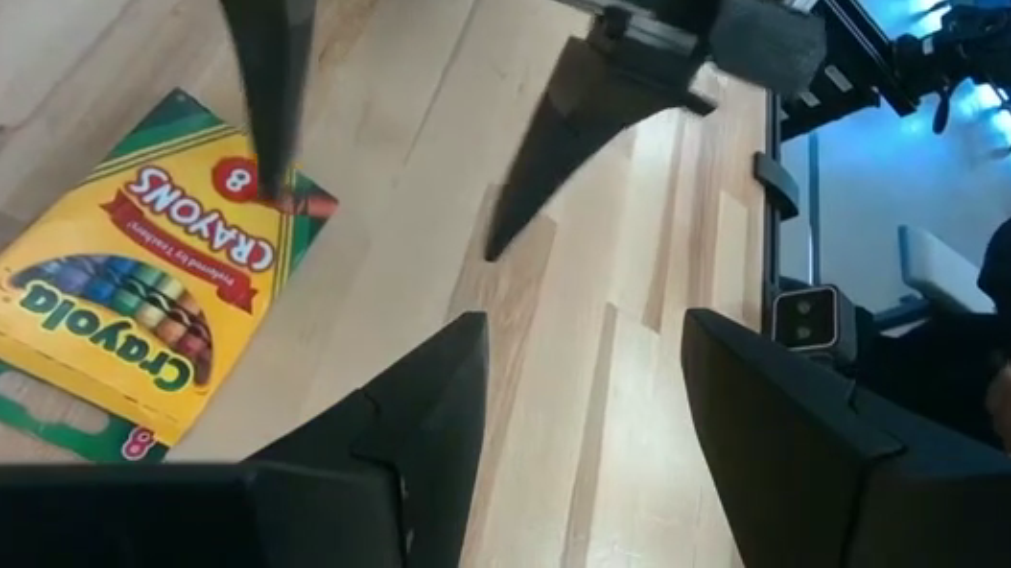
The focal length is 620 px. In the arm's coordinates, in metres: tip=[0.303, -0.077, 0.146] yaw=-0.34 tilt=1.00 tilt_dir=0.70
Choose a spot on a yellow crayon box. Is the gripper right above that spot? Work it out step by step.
Yellow crayon box: at (121, 300)
Spot straight below the gripper: (296, 439)
Gap right in the picture ≈ -0.064 m
Gap up in the picture ≈ 0.034 m
Picture right, in the arm's axes = (cos(yaw), sin(yaw)) = (cos(-0.34), sin(-0.34)) = (0.943, -0.333)
Picture up, in the arm's axes = (-sin(yaw), cos(yaw)) = (0.333, 0.943)
Move = gap right × picture right + gap up × picture up = -0.064 × (0.943, -0.333) + 0.034 × (0.333, 0.943) = (-0.049, 0.053) m
Goal = tip + move = (0.303, -0.077) + (-0.049, 0.053) = (0.254, -0.024) m
Distance to move = √((-0.049)² + 0.053²) = 0.072 m
Lined up (within 0.02 m)? 0.072 ≥ 0.02, so no
